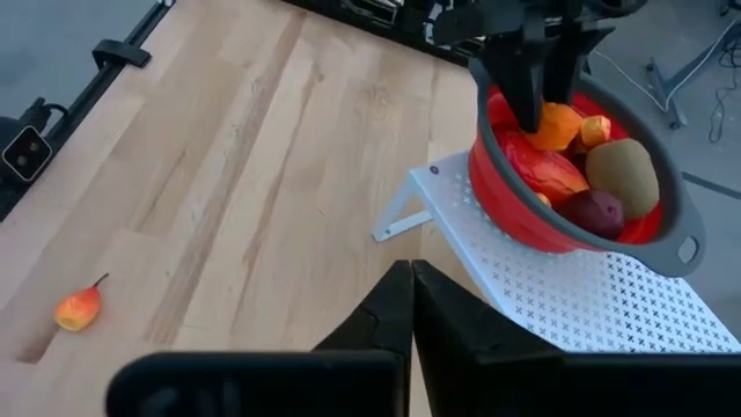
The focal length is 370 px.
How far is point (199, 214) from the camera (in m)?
0.408
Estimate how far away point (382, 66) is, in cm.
62.3
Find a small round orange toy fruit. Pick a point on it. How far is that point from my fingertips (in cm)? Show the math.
Where the fingertips would meet: at (408, 273), depth ≈ 10.9 cm
Small round orange toy fruit: at (78, 308), depth ≈ 31.2 cm
Forward = object depth - fingertip depth = 31.2 - 10.9 = 20.3 cm
Right of the fingertips ≈ -26.0 cm
Down from the fingertips ≈ 6.5 cm
Distance = √(forward² + right² + down²) = √(20.3² + (-26.0)² + 6.5²) = 33.6 cm
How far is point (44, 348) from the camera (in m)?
0.311
